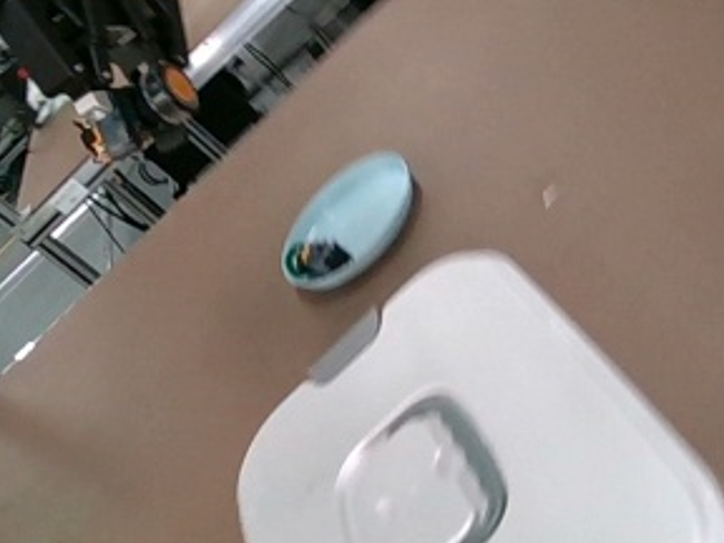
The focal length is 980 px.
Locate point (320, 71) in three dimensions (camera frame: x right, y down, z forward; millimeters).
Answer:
(-65, -313, 1508)

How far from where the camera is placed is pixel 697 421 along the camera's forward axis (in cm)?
63.3

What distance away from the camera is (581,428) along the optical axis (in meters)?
0.479

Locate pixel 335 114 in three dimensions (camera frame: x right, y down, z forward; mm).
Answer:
(-38, -221, 1359)

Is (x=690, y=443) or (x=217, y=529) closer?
(x=690, y=443)

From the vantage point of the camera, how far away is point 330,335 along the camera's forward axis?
3.310ft

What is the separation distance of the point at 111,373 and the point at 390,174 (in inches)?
20.01

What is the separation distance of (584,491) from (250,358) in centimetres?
67.7

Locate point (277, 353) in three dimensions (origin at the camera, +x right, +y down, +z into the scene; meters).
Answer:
(-0.092, 0.088, 1.060)

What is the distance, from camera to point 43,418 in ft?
4.567

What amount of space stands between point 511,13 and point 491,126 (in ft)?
0.716

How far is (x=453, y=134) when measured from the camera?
1093 mm

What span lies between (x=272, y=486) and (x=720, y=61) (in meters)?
0.539

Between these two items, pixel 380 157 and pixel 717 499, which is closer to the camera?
pixel 717 499

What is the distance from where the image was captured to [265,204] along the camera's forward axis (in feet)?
4.362

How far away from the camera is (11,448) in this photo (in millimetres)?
1403

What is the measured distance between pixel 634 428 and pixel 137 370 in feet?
3.053

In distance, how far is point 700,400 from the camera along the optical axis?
0.642 m

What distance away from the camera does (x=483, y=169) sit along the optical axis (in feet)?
3.281

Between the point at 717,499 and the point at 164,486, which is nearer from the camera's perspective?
the point at 717,499

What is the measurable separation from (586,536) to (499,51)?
805 mm

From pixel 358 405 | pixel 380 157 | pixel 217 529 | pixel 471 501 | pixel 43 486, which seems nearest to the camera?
pixel 471 501

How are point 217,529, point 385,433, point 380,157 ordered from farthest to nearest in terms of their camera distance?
point 380,157
point 217,529
point 385,433
